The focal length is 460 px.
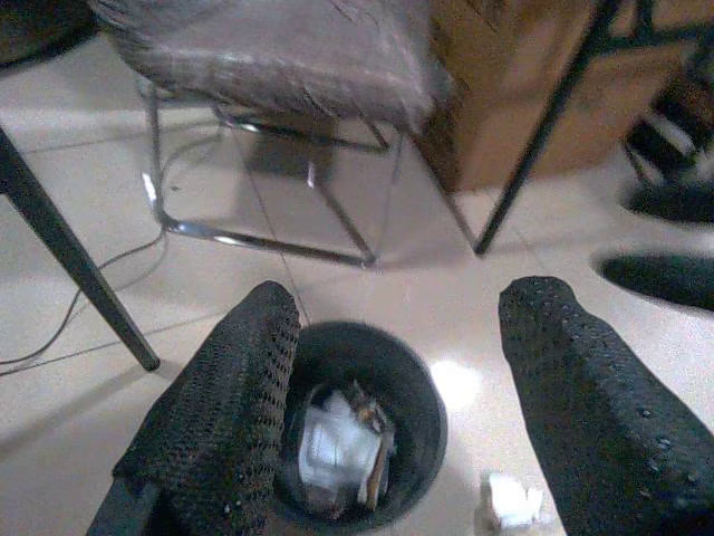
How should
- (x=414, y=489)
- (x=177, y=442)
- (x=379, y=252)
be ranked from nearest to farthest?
1. (x=177, y=442)
2. (x=414, y=489)
3. (x=379, y=252)

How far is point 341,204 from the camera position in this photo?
107.0 cm

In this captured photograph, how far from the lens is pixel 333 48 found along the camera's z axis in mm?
669

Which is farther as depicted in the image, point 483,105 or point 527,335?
point 483,105

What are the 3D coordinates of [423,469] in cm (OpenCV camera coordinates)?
(7.3, 24.2, 54.2)

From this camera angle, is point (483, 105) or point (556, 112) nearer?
point (556, 112)

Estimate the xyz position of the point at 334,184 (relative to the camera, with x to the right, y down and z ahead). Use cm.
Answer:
(-6.7, -19.6, 110.2)

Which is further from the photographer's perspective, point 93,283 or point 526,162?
point 526,162

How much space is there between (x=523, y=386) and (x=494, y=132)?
38.31 inches

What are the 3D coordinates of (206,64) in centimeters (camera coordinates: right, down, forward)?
(-22.1, -28.8, 64.8)

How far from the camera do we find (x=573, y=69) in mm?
692

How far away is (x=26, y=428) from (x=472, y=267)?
0.875 m

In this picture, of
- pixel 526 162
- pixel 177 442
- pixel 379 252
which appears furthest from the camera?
pixel 379 252

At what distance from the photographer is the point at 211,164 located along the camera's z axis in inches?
42.92

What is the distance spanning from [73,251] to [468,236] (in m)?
0.806

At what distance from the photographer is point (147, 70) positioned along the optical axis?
0.660 meters

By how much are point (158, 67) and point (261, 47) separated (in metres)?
0.151

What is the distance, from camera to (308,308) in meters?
0.921

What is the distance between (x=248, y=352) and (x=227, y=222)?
974 mm

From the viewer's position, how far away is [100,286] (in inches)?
23.29

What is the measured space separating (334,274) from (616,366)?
91.3cm

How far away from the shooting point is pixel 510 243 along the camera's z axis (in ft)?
3.549

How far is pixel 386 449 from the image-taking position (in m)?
0.686
